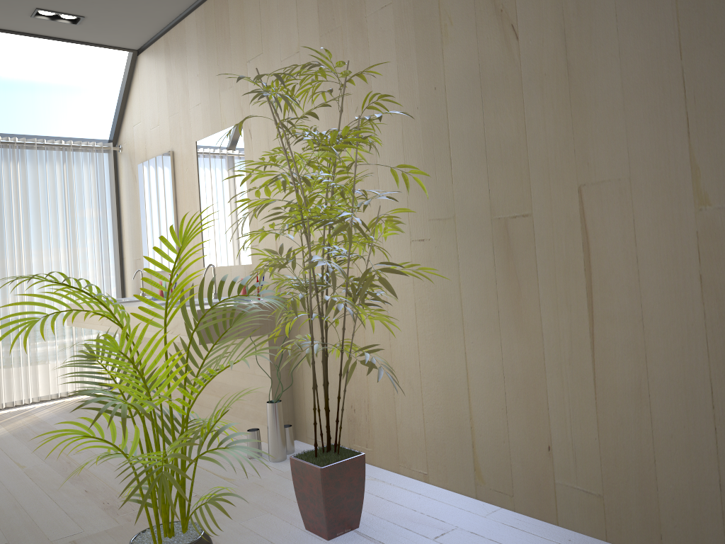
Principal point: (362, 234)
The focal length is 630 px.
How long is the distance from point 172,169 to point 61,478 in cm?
224

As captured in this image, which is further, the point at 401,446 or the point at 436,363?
the point at 401,446

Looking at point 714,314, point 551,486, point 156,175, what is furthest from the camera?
point 156,175

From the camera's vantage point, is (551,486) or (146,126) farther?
(146,126)

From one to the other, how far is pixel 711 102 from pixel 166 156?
376 cm

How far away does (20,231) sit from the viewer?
4.87 metres

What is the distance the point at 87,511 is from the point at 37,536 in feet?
0.78

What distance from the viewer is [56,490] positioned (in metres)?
2.91

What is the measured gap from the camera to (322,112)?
316cm

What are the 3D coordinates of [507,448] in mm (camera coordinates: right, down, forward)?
(541, 801, 2343)

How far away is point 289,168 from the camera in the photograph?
7.41 feet

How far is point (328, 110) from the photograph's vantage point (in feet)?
10.3

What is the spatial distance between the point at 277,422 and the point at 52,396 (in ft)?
9.13

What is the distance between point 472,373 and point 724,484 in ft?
3.04

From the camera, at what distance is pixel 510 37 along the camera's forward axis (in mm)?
2270

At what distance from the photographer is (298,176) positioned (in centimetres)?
214

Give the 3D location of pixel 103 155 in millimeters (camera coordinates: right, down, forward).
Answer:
(-2198, -668, 5309)

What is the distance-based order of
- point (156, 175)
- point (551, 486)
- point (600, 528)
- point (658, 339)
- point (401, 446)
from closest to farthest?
1. point (658, 339)
2. point (600, 528)
3. point (551, 486)
4. point (401, 446)
5. point (156, 175)

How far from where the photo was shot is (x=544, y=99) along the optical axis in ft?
7.12

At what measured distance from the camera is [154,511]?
1797 millimetres

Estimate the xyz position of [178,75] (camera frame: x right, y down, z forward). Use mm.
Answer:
(-1317, -1134, 4475)

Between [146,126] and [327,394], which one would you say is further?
[146,126]

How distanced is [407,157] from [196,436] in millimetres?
1419
